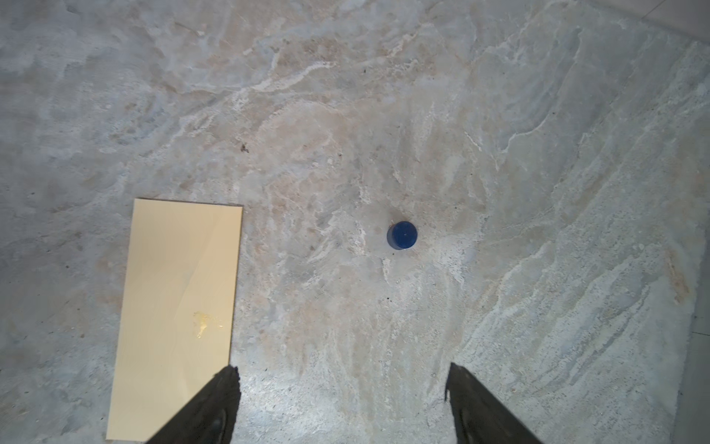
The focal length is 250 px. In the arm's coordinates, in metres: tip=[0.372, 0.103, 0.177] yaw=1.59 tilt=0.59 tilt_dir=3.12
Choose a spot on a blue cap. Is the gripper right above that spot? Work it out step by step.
Blue cap: at (403, 232)
Going straight down, the gripper lands at: (334, 312)
Error right in the picture ≈ 0.065 m
Error up in the picture ≈ 0.075 m
Picture right, in the arm's axes = (cos(yaw), sin(yaw)) = (cos(1.59), sin(1.59)) = (-0.019, 1.000)
Picture up, in the arm's axes = (-sin(yaw), cos(yaw)) = (-1.000, -0.019)
Move = error right * picture right + error up * picture up = 0.065 * (-0.019, 1.000) + 0.075 * (-1.000, -0.019) = (-0.076, 0.064) m
Target = tip + move = (0.372, 0.103) + (-0.076, 0.064) = (0.296, 0.167) m
Distance to move = sqrt((-0.076)^2 + 0.064^2) = 0.099 m
Lined up (within 0.02 m)? 0.099 >= 0.02, so no
